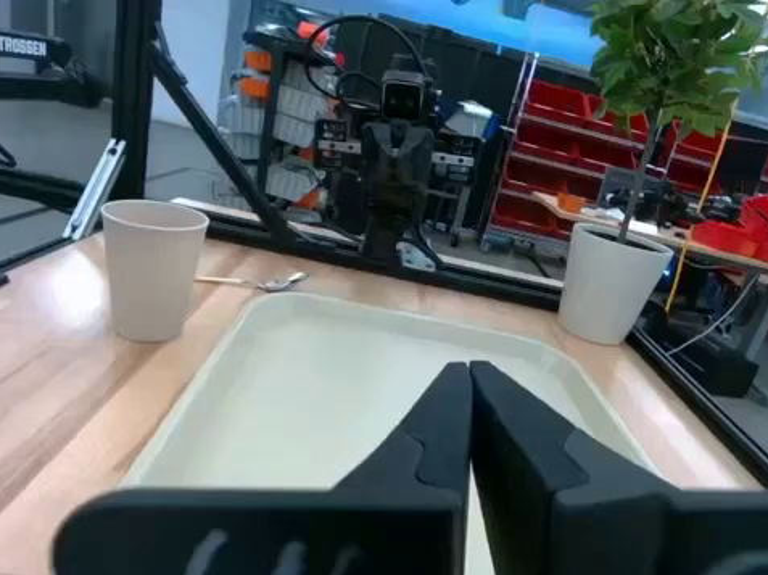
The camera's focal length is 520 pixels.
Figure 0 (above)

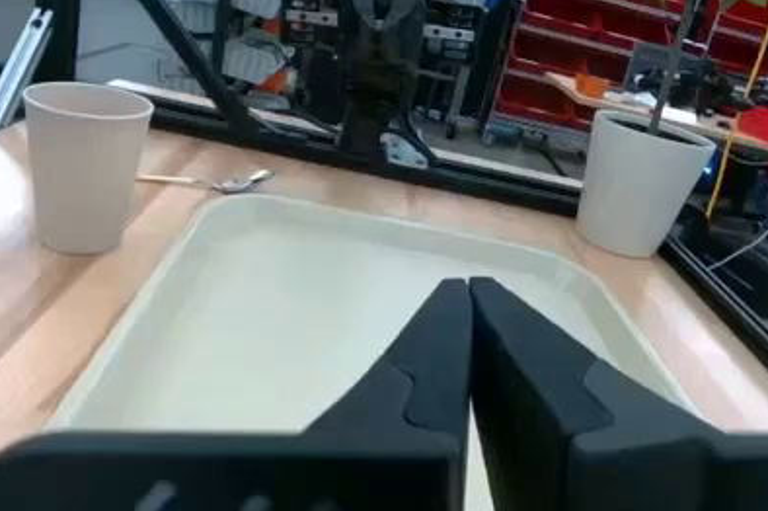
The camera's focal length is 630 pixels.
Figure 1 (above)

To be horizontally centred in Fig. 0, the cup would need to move right.
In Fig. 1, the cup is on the left.
